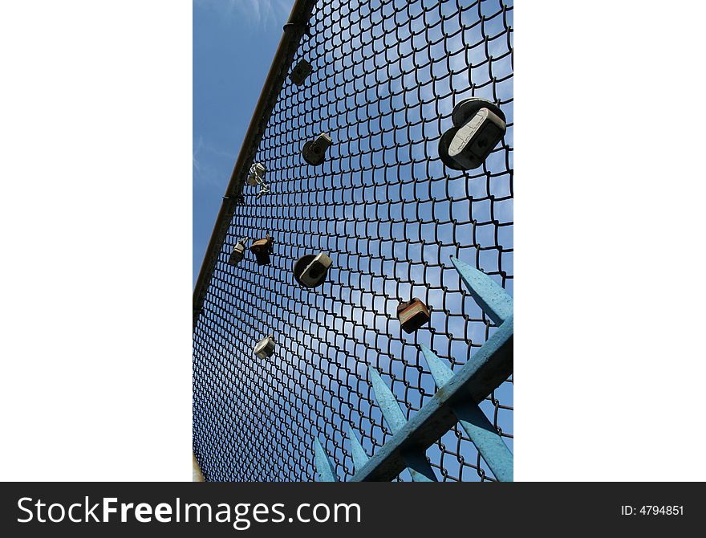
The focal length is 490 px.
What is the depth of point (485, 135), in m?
0.749
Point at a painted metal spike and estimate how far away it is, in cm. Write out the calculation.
Position in the image: (474, 422)
Opposite edges: (421, 344), (511, 480)
Size in the image = √((511 − 421)² + (480 − 344)²) = 163 px
Physical size ≈ 22.0 cm
Distance from the camera = focal length × physical size ÷ size in the image = 490 × 22.0 ÷ 163 = 66.1 cm
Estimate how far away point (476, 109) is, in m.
0.766
